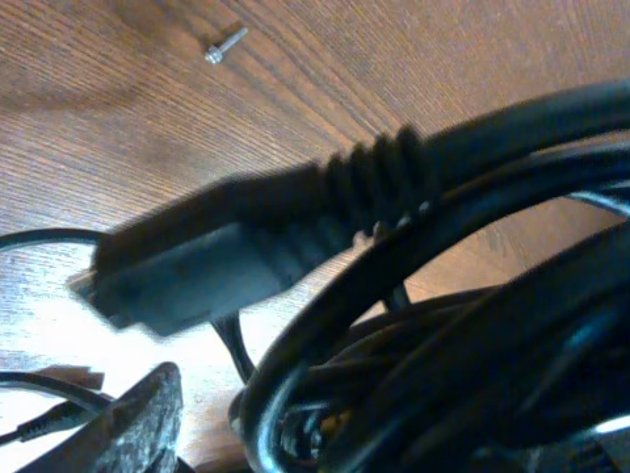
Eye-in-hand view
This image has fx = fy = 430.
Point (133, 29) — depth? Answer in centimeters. 16.4 centimeters
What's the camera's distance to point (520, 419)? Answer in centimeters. 6.2 centimeters
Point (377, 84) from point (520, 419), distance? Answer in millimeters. 228 millimeters
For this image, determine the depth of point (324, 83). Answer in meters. 0.234 meters
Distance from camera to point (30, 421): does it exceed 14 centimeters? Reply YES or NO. YES
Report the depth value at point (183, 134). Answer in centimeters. 20.0 centimeters
